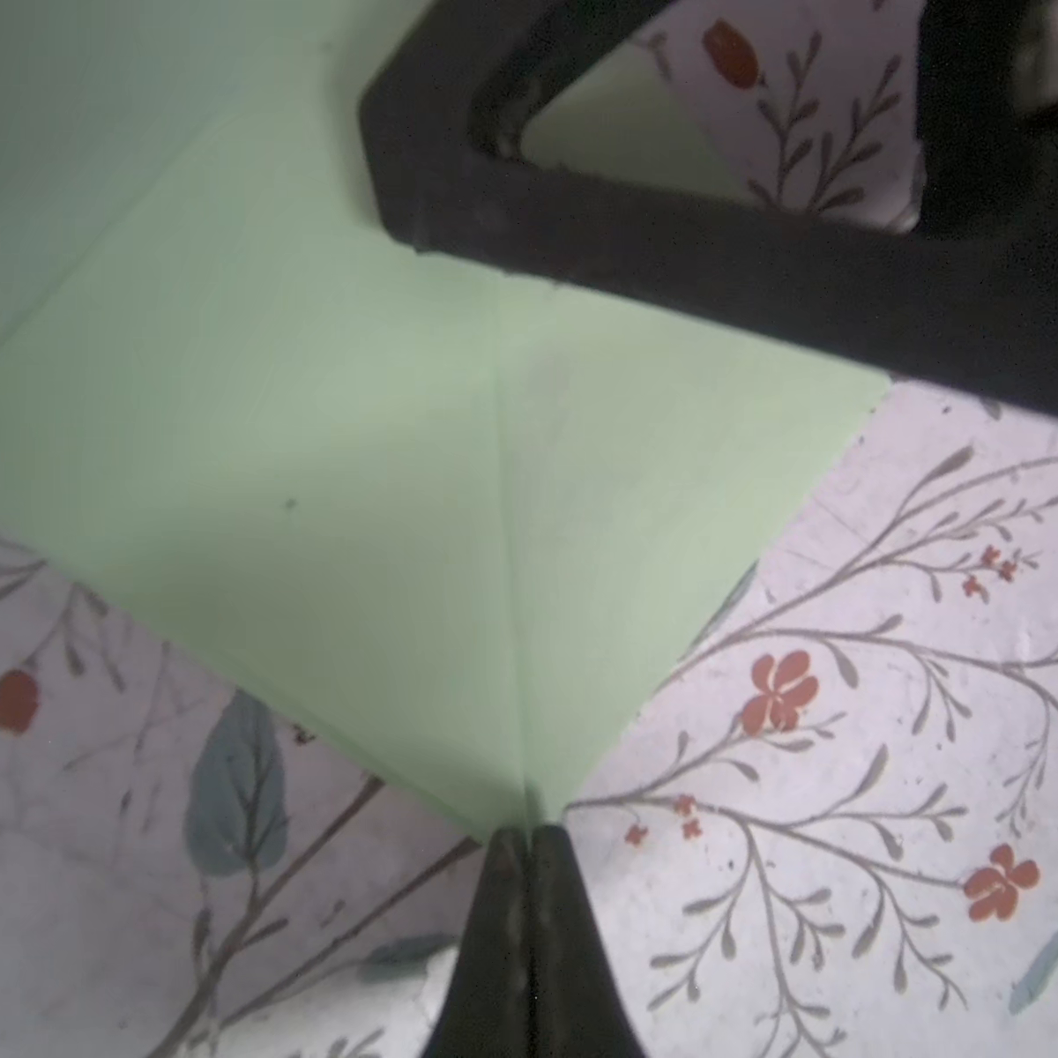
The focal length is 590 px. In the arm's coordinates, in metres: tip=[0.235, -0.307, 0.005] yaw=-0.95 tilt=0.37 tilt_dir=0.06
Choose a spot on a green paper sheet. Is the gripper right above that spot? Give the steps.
Green paper sheet: pixel (428, 482)
Going straight down, the gripper lands at: (525, 848)
Gap right in the picture ≈ -0.014 m
Gap up in the picture ≈ 0.057 m
Picture right, in the arm's axes = (cos(yaw), sin(yaw)) = (cos(-0.95), sin(-0.95)) = (0.582, -0.813)
Picture up, in the arm's axes = (-sin(yaw), cos(yaw)) = (0.813, 0.582)
Move = gap right × picture right + gap up × picture up = -0.014 × (0.582, -0.813) + 0.057 × (0.813, 0.582) = (0.038, 0.045) m
Goal = tip + move = (0.235, -0.307) + (0.038, 0.045) = (0.273, -0.262) m
Length of the move = √(0.038² + 0.045²) = 0.059 m
Lined up (within 0.02 m)? 0.059 ≥ 0.02, so no
